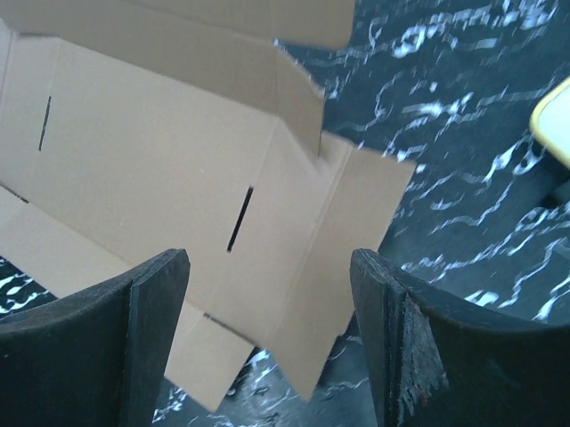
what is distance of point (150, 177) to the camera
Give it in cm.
33.0 cm
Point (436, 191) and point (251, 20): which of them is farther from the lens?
point (436, 191)
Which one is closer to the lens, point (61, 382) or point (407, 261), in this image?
point (61, 382)
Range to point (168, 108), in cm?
31.8 cm
